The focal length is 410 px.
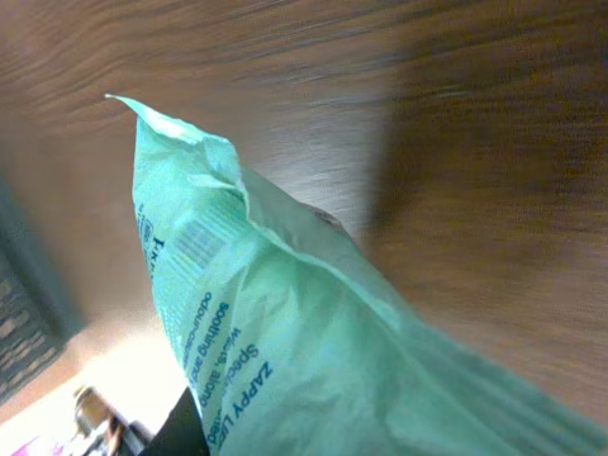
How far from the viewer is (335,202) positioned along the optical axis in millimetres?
114

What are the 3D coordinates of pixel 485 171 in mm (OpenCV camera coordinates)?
(35, -11, 83)

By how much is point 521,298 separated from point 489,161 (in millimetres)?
31

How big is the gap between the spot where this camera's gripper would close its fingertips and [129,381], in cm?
46.7

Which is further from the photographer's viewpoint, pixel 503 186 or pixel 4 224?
pixel 4 224

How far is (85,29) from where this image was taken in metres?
0.156

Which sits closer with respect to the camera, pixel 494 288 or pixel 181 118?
pixel 494 288

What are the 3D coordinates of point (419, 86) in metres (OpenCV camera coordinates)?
(0.023, -0.028, 0.083)

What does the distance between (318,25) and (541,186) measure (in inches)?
2.19

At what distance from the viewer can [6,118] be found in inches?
11.68

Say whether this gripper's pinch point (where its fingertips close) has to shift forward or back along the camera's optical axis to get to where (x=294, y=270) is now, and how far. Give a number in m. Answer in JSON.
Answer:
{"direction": "back", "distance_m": 0.022}

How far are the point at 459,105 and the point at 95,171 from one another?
206 mm

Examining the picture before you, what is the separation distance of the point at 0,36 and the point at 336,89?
24.0 cm

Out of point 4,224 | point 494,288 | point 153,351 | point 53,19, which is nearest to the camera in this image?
point 494,288

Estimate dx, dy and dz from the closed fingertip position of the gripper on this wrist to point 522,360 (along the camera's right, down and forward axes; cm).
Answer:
(5.9, -0.4, 0.5)

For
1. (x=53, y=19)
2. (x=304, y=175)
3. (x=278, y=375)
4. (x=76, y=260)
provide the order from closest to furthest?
(x=278, y=375), (x=304, y=175), (x=53, y=19), (x=76, y=260)

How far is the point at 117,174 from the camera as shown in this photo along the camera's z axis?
0.205m

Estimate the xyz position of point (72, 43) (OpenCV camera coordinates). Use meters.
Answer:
(-0.101, -0.080, 0.169)

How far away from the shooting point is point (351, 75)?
0.300 feet

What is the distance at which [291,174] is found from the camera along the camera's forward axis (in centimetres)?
11.9

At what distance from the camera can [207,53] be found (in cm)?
11.8

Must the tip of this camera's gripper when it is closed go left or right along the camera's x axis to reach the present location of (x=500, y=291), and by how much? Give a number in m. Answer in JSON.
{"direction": "right", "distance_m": 0.052}

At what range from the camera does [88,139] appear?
208mm

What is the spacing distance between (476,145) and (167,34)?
3.87 inches

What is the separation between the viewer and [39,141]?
0.267 metres

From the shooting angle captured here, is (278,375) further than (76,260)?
No

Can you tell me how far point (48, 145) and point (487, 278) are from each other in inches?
10.84
